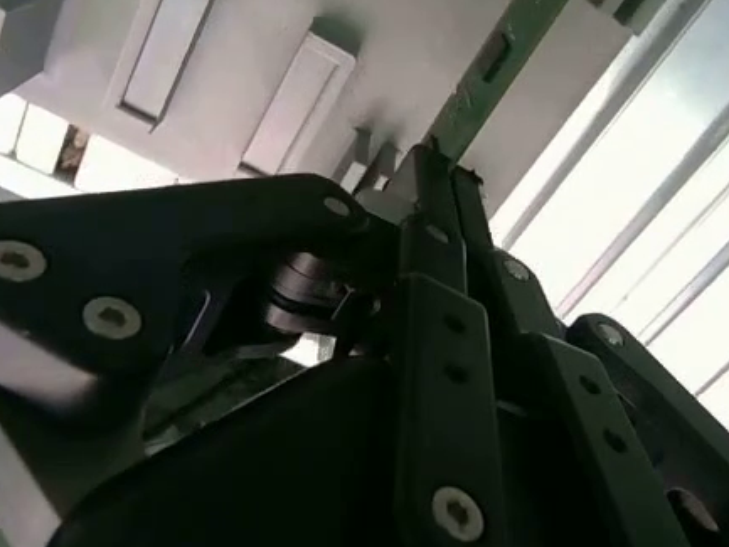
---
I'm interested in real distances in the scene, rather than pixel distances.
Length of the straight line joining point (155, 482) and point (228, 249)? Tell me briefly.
Estimated: 0.039 metres.

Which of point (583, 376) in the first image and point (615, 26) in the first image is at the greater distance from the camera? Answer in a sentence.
It's point (615, 26) in the first image.

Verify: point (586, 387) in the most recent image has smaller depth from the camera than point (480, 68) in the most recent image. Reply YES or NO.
YES

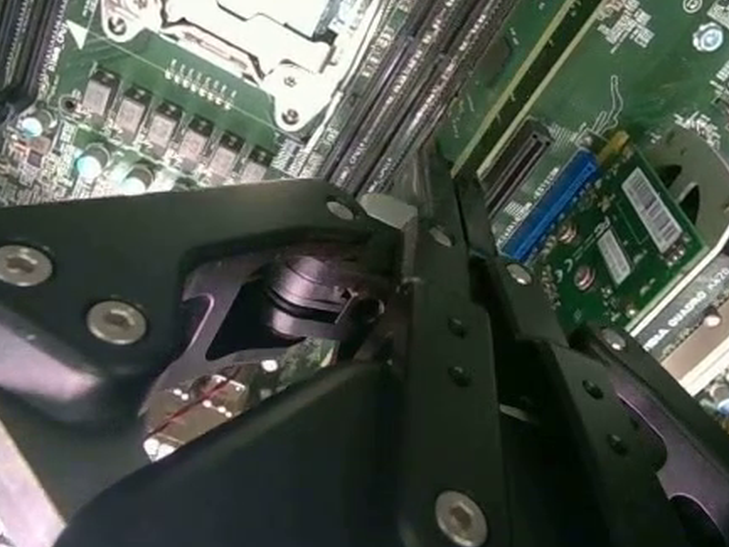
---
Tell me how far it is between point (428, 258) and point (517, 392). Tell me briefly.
Roughly 0.031 metres.

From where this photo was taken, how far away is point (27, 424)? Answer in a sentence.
I'd estimate 0.070 metres.

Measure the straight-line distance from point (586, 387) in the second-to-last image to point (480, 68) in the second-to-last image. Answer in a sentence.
It's about 0.095 metres.

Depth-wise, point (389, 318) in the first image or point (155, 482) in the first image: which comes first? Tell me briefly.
Looks like point (155, 482) in the first image.

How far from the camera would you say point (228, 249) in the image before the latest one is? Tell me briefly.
0.096 metres or so.

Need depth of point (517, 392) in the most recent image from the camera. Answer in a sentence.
It's about 0.105 metres away.

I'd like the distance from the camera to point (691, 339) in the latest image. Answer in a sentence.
The depth is 0.240 metres.

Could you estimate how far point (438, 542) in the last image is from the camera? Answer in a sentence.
It's about 0.063 metres away.

